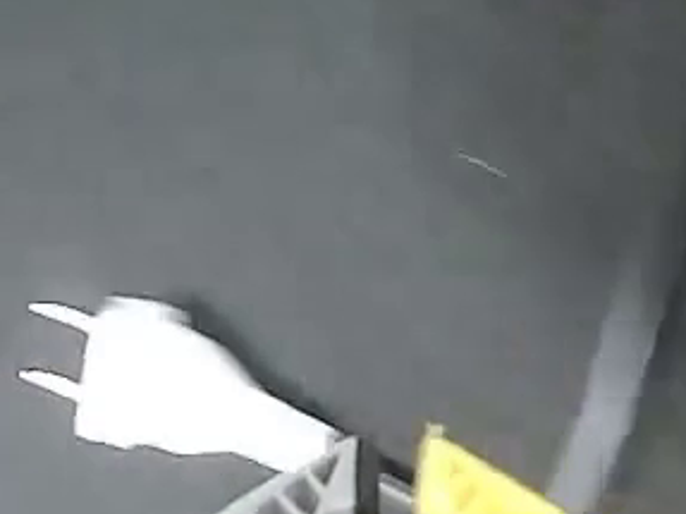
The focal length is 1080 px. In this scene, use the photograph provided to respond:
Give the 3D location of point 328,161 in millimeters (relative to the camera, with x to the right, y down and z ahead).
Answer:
(-3, -20, 225)

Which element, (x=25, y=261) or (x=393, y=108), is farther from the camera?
(x=25, y=261)

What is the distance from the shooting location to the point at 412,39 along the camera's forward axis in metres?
0.211

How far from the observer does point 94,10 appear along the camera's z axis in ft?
0.851

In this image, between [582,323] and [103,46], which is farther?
[103,46]

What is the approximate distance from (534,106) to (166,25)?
0.092m

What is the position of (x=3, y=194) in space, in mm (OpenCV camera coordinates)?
(-85, -15, 284)

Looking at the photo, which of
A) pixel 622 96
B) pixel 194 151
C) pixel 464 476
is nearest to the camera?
pixel 464 476

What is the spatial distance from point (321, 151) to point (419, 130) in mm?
24

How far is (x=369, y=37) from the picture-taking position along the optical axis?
0.710 feet

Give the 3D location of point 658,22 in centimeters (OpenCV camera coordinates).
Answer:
(5.4, -4.0, 18.2)

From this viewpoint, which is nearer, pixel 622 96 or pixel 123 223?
pixel 622 96

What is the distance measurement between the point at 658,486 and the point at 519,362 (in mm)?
34

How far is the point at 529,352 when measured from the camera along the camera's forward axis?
0.658 feet

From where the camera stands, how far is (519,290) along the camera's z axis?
0.201 metres

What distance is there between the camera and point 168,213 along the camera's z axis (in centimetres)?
25.2

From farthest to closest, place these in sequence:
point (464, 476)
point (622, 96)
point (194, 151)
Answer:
point (194, 151) > point (622, 96) > point (464, 476)

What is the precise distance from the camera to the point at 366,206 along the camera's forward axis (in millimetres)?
220

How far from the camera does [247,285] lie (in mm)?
240

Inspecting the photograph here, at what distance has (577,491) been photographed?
0.196m

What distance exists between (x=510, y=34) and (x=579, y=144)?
0.080 ft

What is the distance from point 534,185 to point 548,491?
0.058 meters

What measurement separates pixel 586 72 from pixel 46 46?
0.458 ft
